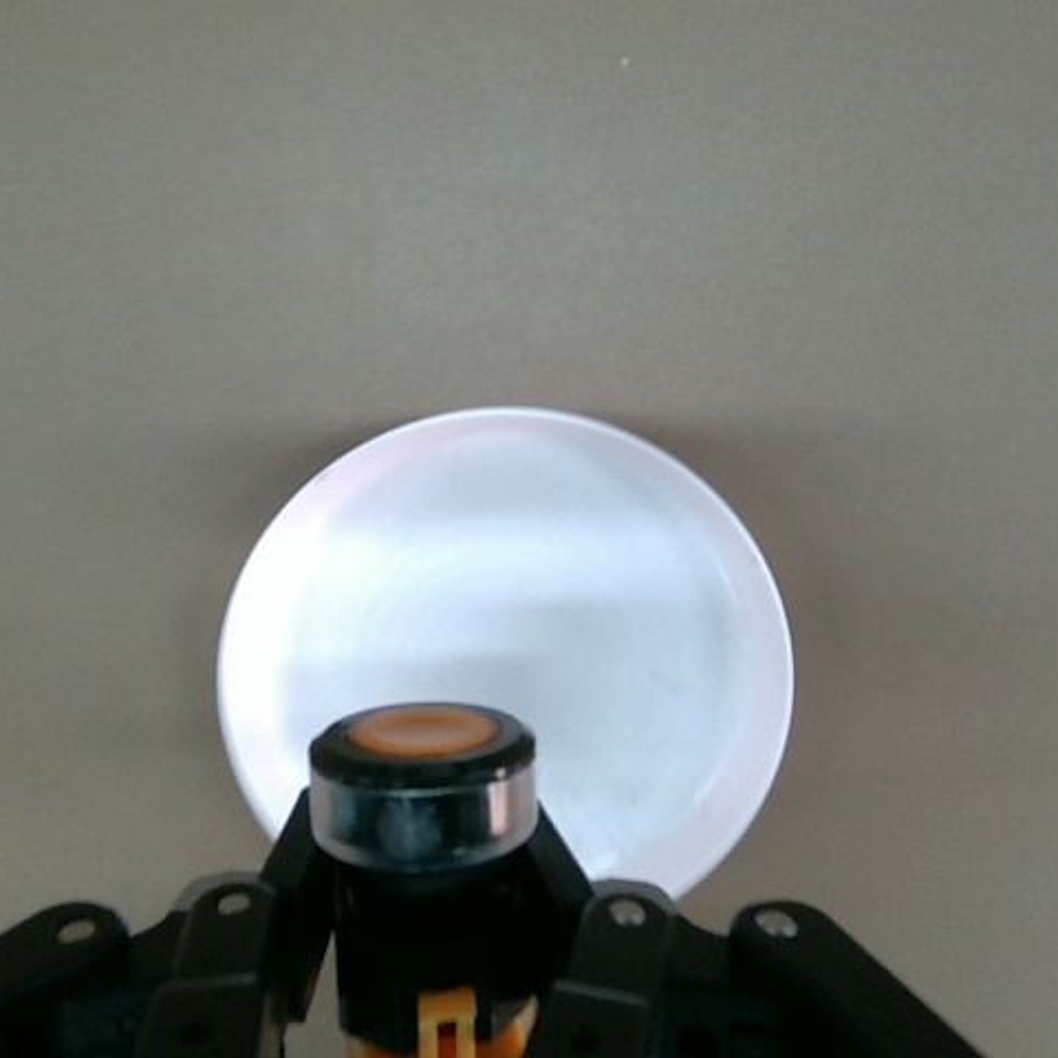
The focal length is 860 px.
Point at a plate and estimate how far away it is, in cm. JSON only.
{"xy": [530, 563], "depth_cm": 28.1}
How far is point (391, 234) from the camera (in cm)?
26.5
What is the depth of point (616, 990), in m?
0.095
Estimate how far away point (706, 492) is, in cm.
26.8
